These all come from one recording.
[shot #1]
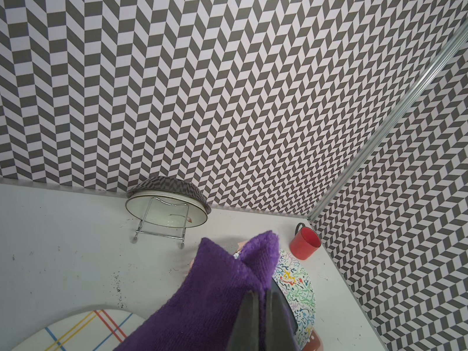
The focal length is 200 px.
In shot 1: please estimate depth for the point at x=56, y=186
~53.5cm
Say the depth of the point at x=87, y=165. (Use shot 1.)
~52.8cm
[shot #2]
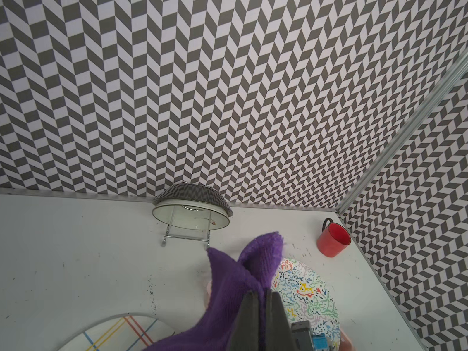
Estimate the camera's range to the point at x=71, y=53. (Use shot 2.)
~38.5cm
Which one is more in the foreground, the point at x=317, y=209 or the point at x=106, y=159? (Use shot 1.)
The point at x=106, y=159
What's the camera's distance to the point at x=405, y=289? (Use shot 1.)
~61.5cm
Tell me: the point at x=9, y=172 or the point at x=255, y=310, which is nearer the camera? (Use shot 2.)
The point at x=255, y=310
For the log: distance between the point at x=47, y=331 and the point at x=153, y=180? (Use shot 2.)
~35.8cm
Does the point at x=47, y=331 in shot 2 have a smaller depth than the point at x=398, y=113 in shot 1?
Yep
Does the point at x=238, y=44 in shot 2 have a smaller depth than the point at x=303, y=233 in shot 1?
Yep
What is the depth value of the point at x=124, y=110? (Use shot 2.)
~46.3cm
